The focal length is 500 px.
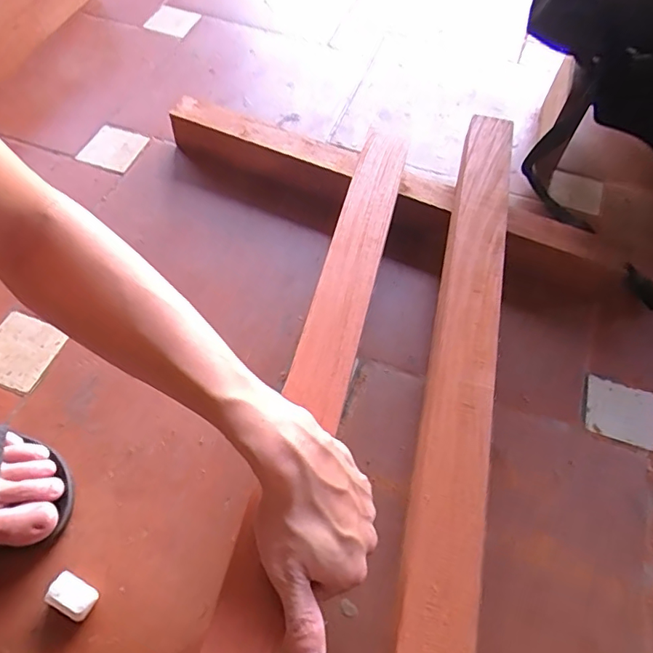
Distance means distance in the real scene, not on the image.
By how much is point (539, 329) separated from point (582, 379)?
0.228 feet

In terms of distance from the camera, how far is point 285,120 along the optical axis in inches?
27.43

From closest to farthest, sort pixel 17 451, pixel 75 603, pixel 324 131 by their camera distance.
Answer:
pixel 75 603 < pixel 17 451 < pixel 324 131

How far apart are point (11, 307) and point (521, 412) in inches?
21.82

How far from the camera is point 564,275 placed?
566 millimetres

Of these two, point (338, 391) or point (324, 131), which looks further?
point (324, 131)

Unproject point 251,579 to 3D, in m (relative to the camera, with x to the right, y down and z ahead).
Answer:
(-0.049, 0.165, 0.328)

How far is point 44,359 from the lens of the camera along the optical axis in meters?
0.518

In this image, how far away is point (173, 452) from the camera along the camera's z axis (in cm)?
47.4

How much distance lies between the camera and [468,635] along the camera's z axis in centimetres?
32.5

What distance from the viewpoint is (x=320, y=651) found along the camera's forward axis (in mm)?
304

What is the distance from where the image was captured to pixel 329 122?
718 mm

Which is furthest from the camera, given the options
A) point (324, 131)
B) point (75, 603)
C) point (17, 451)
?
point (324, 131)

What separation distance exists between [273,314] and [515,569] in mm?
336

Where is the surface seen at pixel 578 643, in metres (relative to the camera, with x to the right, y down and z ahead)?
(0.207, 0.261, 0.414)

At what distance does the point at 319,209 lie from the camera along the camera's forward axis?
61.7cm

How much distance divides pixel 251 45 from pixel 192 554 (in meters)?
0.692

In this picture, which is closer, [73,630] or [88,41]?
[73,630]

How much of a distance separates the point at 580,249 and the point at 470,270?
0.570 ft

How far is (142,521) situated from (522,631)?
0.337 meters

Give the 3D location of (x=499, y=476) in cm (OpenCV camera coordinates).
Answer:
(16.0, 13.9, 46.3)

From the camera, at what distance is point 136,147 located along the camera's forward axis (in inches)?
25.99

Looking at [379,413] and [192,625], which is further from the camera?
[379,413]
